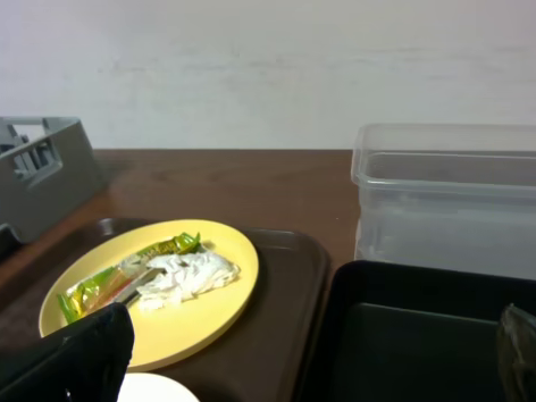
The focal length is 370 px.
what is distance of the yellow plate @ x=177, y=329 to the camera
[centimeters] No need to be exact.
around 30 centimeters
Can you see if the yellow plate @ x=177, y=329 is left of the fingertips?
yes
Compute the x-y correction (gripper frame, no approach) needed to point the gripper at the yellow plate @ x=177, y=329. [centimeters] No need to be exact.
left 11 centimeters and down 15 centimeters
